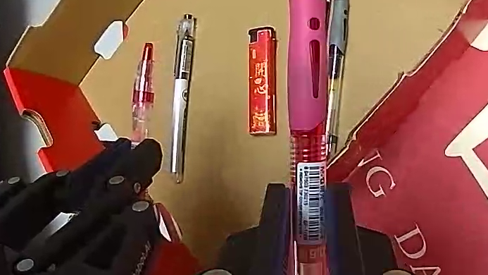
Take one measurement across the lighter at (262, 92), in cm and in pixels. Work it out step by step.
Physical span ≈ 7.8 cm
Endpoints: (262, 135), (263, 26)
Span in the image = √((263 − 262)² + (135 − 26)²) = 109 px
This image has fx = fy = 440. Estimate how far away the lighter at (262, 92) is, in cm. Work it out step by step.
Distance = focal length × physical span ÷ span in the image = 440 × 7.8 ÷ 109 = 31.5 cm
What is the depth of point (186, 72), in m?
0.331
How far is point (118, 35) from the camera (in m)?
0.372
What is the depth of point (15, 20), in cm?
112.6
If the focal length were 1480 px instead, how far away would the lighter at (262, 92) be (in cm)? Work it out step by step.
Distance = focal length × physical span ÷ span in the image = 1480 × 7.8 ÷ 109 = 105.9 cm
